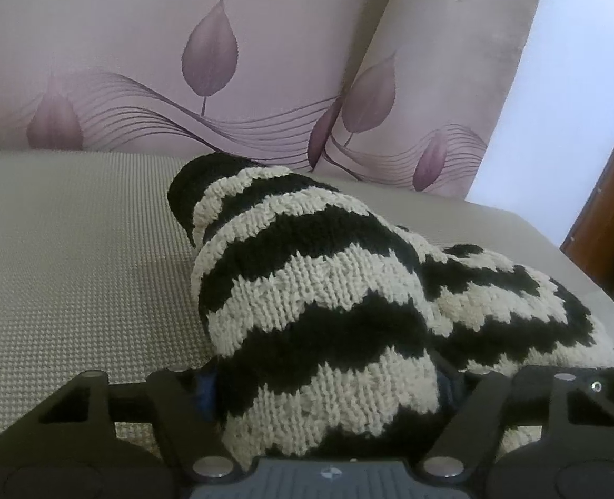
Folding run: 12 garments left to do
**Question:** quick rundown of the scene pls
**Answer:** A striped knitted item is bunched up on a beige textured surface, with dark gripper jaws at the bottom of the view. Behind it is a pale pinkish backdrop with a purple plant pattern. There's a bright pale area and a bit of brown at the right edge.

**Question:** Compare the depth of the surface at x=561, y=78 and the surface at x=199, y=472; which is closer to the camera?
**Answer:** surface at x=199, y=472

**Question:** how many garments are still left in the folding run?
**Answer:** 12 garments

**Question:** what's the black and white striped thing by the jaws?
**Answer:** It's a soft knitted item with wavy black and off-white stripes.

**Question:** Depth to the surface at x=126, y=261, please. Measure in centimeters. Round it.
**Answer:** 21

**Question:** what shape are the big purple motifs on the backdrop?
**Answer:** Pointed teardrops, like leaves

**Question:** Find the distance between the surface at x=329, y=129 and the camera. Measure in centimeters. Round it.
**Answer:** 42

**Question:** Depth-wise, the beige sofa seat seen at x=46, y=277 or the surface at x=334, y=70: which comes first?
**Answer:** beige sofa seat seen at x=46, y=277

